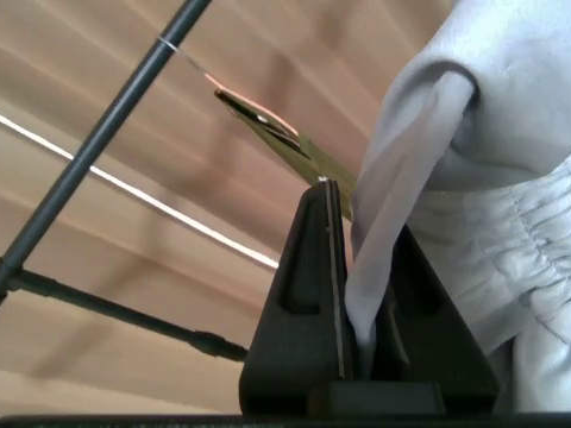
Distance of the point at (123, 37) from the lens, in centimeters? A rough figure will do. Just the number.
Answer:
58
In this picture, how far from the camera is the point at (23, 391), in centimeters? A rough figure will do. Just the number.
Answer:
69
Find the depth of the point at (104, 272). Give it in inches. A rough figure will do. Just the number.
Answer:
28
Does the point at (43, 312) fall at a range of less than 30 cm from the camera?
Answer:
nope
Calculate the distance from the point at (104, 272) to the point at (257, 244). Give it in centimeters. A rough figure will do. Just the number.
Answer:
31
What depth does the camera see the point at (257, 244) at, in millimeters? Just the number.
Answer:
878
